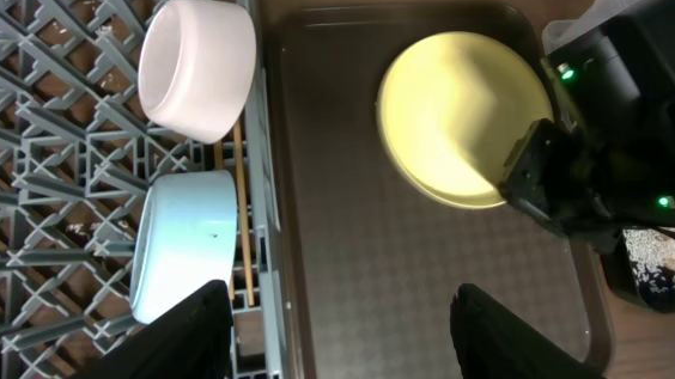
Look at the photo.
Q1. Current distance from fingertips to the yellow plate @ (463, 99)?
A. 0.360m B. 0.524m
A1. A

Q2. Along the direction of approach, how far does the white bowl @ (200, 49) lie ahead of the tips?
A. 0.044m B. 0.203m C. 0.095m
A2. B

Q3. tell me up or down in the wrist image to point at the white bowl @ (200, 49)
A. up B. down
A3. A

Q4. how far till the fingertips are even with the dish rack @ (65, 157)
A. 0.023m B. 0.110m C. 0.239m D. 0.050m
A4. C

Q5. Looking at the image, how far left or right of the fingertips is the white bowl @ (200, 49)?
A. 0.098m to the right B. 0.098m to the left
A5. B

